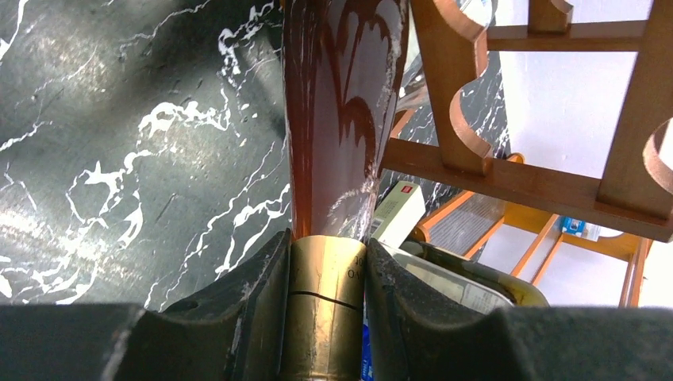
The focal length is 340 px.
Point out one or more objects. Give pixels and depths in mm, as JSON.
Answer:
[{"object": "rack", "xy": [509, 178], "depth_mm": 260}]

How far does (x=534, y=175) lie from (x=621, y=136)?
6.3 centimetres

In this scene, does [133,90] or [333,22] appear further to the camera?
[133,90]

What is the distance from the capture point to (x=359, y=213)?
0.130 m

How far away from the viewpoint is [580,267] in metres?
0.846

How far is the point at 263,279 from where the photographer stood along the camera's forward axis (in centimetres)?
8.9

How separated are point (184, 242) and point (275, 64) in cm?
15.9

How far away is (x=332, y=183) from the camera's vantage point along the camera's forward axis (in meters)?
0.129

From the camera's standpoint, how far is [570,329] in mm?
32

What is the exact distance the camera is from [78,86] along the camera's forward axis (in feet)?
0.617

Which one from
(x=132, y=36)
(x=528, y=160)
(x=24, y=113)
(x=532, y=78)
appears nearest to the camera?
(x=24, y=113)

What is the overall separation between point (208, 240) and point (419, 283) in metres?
0.228

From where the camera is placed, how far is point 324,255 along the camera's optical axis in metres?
0.118

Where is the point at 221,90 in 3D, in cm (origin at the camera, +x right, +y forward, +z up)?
(-8.0, 25.1, 7.6)

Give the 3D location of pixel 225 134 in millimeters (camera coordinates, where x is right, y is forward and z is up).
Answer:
(-80, 264, 46)

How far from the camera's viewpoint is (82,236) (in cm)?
21.0

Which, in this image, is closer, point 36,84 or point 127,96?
point 36,84

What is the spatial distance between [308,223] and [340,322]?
36 mm
